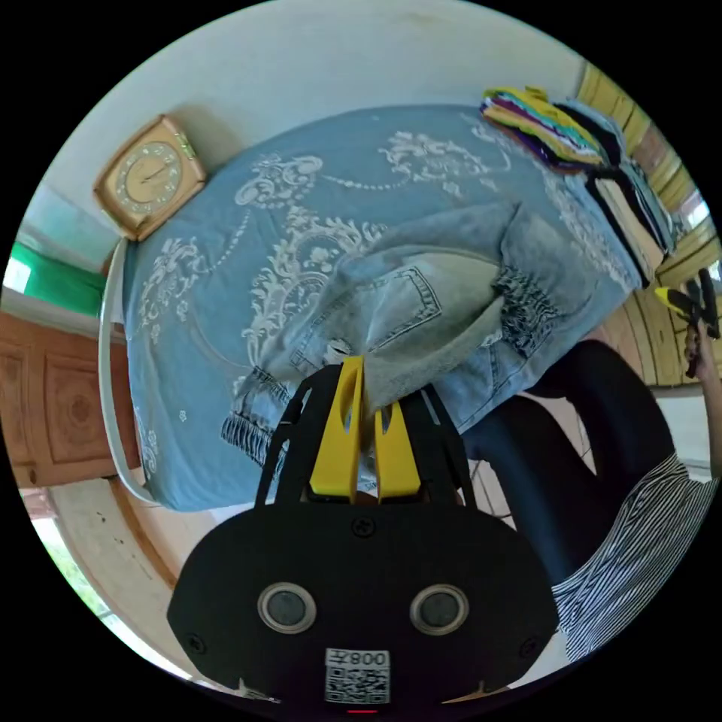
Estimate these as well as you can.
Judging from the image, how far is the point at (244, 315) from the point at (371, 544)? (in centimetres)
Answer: 47.6
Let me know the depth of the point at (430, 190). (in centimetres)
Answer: 41.2
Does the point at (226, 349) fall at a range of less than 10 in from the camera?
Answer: no
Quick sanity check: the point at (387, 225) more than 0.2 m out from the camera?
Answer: yes
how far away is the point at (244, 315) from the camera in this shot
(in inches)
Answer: 16.2
